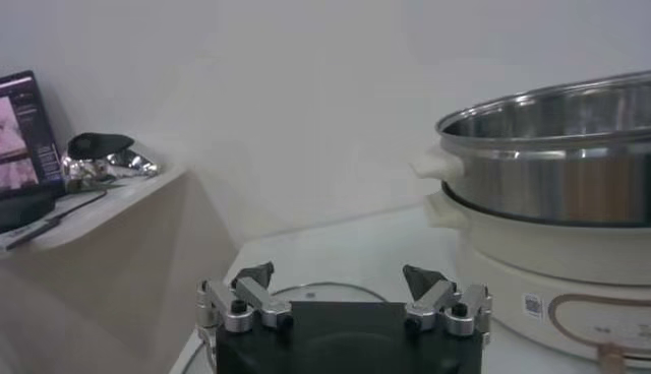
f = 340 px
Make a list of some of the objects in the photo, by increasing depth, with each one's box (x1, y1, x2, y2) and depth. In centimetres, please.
stainless steel steamer pot: [412, 71, 651, 227]; 24.3 cm
white electric cooker: [426, 191, 651, 368]; 28.7 cm
black computer mouse: [0, 193, 55, 234]; 50.8 cm
laptop: [0, 71, 65, 233]; 70.9 cm

